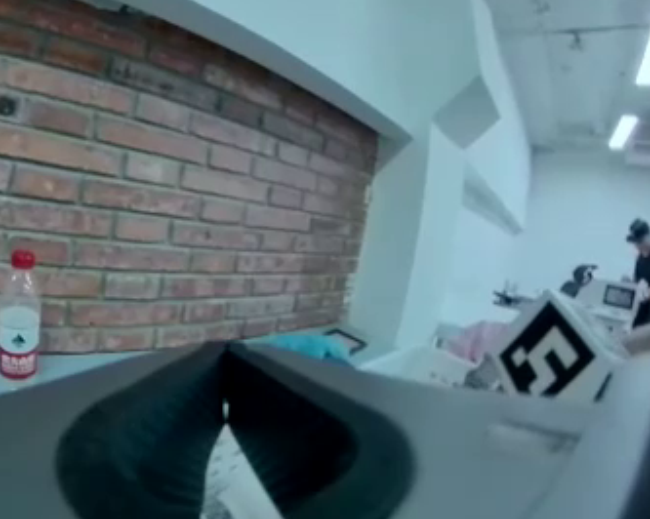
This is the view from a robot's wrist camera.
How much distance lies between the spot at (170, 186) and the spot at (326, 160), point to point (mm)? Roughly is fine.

492 mm

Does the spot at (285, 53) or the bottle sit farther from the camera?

the spot at (285, 53)

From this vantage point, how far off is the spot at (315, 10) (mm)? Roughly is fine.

525 mm

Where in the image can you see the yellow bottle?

not found

